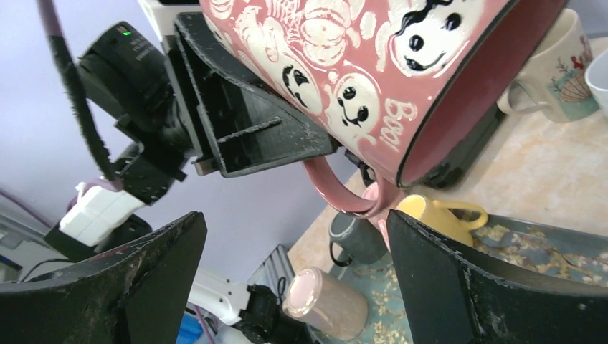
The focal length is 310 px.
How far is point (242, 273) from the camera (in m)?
0.90
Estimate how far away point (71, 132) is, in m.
0.69
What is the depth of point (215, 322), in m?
0.74
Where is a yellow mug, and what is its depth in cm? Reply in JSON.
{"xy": [429, 211], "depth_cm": 42.1}
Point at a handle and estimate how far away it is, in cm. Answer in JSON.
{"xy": [472, 225], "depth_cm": 45.4}
